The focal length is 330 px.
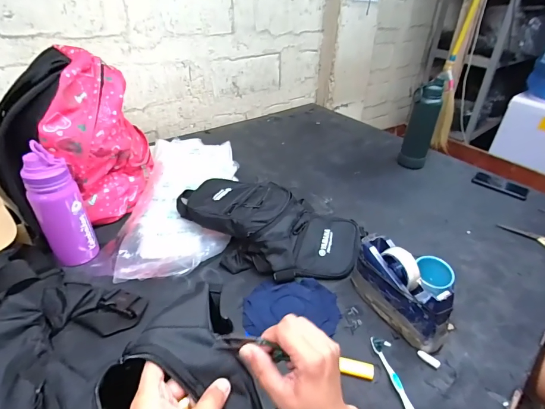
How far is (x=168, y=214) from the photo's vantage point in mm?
805

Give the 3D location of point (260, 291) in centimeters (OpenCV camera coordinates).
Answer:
(-2.1, 17.4, 67.2)

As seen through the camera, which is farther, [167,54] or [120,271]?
[167,54]

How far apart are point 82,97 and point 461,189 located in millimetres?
1014

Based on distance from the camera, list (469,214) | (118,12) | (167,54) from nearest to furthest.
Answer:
(469,214), (118,12), (167,54)

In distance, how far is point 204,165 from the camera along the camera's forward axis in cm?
91.7

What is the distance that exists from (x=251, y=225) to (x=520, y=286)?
0.602 m

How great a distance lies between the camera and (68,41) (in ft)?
3.252

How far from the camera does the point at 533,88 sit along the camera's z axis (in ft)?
4.980

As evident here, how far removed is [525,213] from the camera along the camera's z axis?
929 millimetres

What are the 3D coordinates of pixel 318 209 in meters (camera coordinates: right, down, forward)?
(0.129, 0.014, 0.914)

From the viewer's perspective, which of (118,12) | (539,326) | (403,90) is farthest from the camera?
(403,90)

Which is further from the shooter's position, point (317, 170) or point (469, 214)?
point (317, 170)

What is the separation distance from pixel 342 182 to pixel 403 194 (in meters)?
0.185

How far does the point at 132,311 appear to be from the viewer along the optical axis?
24.30 inches

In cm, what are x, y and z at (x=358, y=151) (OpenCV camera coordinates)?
(31.5, -19.4, 119.4)

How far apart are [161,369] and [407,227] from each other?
70.0cm

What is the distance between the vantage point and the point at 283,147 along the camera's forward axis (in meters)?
1.211

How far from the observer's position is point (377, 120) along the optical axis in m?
2.133

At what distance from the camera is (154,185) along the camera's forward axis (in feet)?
2.867

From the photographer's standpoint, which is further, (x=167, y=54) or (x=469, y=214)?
(x=167, y=54)

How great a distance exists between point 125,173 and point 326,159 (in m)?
0.625

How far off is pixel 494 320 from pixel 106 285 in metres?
0.762
